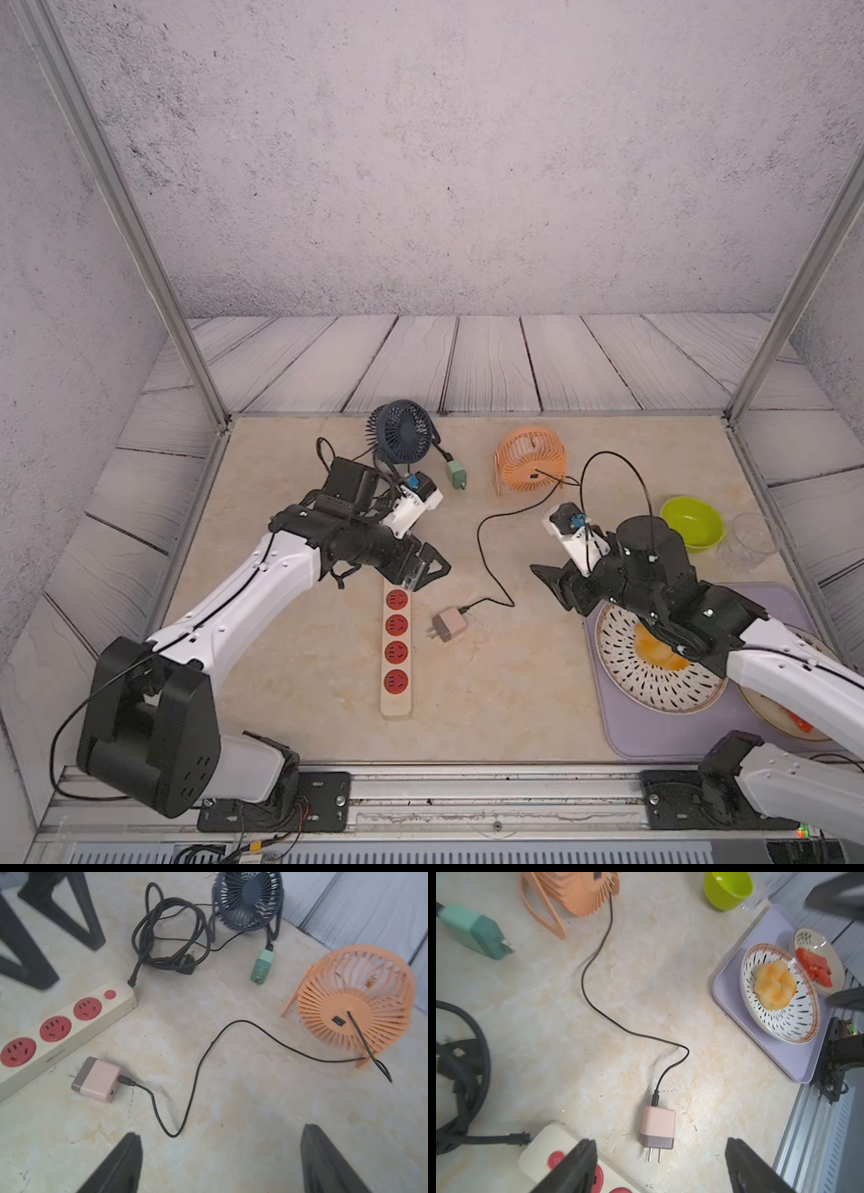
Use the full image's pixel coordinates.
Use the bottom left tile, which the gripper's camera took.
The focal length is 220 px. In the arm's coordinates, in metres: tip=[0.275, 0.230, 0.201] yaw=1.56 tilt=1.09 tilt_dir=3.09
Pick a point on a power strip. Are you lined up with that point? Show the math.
Power strip: pixel (32, 1046)
Spot straight below the gripper: (197, 1163)
Offset right in the picture ≈ -0.209 m
Offset up in the picture ≈ 0.109 m
Picture right, in the arm's axes = (cos(yaw), sin(yaw)) = (cos(1.56), sin(1.56)) = (0.011, 1.000)
Picture up, in the arm's axes = (-sin(yaw), cos(yaw)) = (-1.000, 0.011)
Move = offset right * picture right + offset up * picture up = -0.209 * (0.011, 1.000) + 0.109 * (-1.000, 0.011) = (-0.111, -0.208) m
Goal = tip + move = (0.275, 0.230) + (-0.111, -0.208) = (0.164, 0.022) m
Length of the move = sqrt((-0.111)^2 + (-0.208)^2) = 0.236 m
Lined up (within 0.02 m)? 0.236 >= 0.02, so no
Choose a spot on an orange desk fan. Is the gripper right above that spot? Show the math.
Orange desk fan: pixel (355, 1006)
Spot straight below the gripper: (197, 1163)
Offset right in the picture ≈ 0.179 m
Offset up in the picture ≈ 0.146 m
Picture right, in the arm's axes = (cos(yaw), sin(yaw)) = (cos(1.56), sin(1.56)) = (0.011, 1.000)
Picture up, in the arm's axes = (-sin(yaw), cos(yaw)) = (-1.000, 0.011)
Move = offset right * picture right + offset up * picture up = 0.179 * (0.011, 1.000) + 0.146 * (-1.000, 0.011) = (-0.144, 0.181) m
Goal = tip + move = (0.275, 0.230) + (-0.144, 0.181) = (0.131, 0.411) m
Length of the move = sqrt((-0.144)^2 + 0.181^2) = 0.231 m
Lined up (within 0.02 m)? 0.231 >= 0.02, so no
